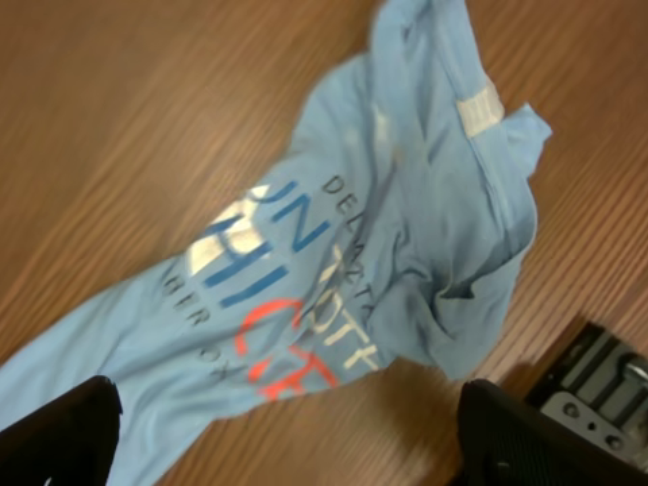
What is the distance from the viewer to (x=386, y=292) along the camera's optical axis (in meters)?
0.323

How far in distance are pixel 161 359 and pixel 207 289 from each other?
0.068m

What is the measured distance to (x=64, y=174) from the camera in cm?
32.2

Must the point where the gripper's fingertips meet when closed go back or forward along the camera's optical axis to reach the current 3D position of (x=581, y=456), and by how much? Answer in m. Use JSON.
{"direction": "back", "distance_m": 0.031}

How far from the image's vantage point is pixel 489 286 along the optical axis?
0.986ft

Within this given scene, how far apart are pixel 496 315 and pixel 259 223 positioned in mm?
177

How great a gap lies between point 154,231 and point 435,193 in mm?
210

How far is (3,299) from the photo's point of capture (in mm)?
328

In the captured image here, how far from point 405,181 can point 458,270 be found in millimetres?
72

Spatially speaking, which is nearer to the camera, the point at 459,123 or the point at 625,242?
the point at 459,123

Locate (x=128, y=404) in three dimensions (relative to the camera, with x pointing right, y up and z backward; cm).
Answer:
(-15.5, -12.9, -33.6)

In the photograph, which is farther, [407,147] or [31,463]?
[407,147]

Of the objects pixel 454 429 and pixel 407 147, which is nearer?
pixel 407 147

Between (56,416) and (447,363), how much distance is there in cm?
28.6

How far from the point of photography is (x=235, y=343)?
1.105ft

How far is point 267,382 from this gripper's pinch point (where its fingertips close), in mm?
259

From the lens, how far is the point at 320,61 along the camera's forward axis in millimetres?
320

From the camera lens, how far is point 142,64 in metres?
0.317

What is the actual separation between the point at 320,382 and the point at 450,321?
109 mm

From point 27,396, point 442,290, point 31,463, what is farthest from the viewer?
point 27,396

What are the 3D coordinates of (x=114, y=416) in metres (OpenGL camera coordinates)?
(-0.046, -0.038, -0.092)

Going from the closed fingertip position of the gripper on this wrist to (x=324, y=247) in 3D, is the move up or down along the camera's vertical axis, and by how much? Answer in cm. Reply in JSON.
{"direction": "up", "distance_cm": 3.1}

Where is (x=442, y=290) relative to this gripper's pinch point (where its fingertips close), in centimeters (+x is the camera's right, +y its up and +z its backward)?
(8.9, 0.1, -21.5)

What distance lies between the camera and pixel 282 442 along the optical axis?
0.344m

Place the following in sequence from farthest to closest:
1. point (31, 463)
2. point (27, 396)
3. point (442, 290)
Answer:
point (27, 396)
point (442, 290)
point (31, 463)

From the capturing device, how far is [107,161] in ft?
1.056

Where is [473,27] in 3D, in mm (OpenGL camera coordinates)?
(106, 154, -320)
